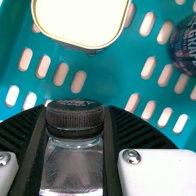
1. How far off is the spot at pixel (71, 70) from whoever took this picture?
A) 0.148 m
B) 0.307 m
A)
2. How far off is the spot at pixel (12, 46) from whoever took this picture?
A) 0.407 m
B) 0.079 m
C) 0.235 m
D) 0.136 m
D)
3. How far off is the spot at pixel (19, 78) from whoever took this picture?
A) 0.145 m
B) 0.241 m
A)
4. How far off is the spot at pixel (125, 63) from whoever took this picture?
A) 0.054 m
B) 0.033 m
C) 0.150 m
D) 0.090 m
C)
